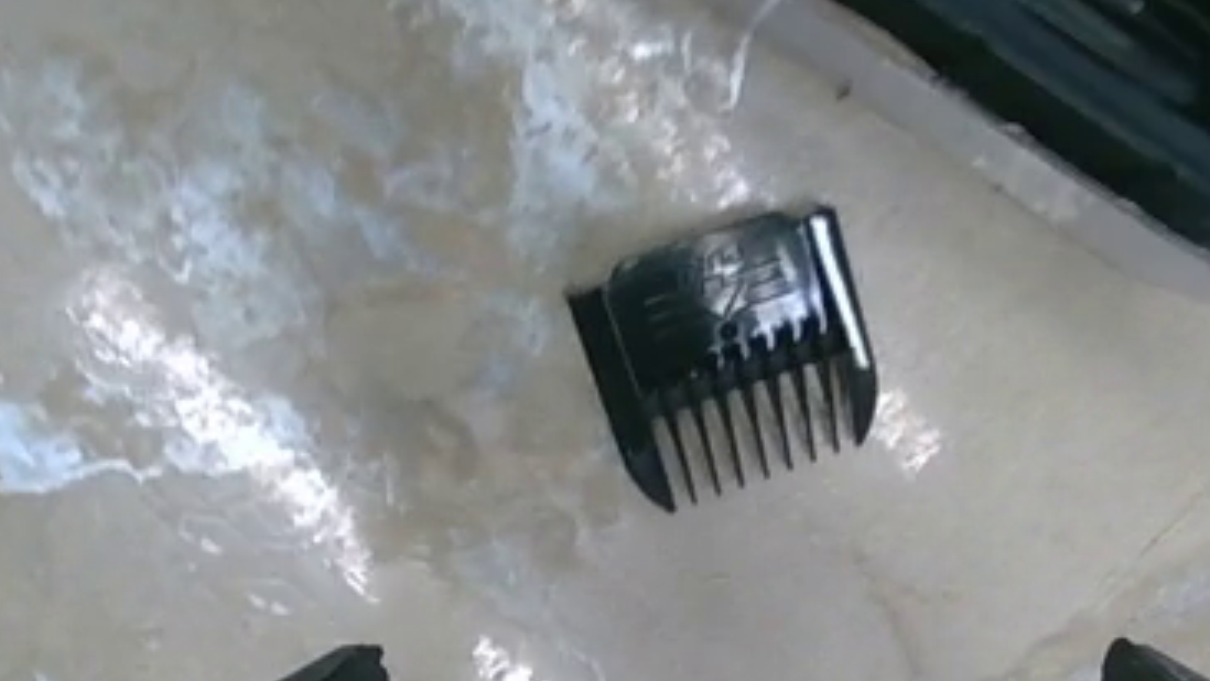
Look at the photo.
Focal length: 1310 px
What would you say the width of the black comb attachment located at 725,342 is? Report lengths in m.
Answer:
0.049 metres
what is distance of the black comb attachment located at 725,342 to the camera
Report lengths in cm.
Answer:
23.0 centimetres
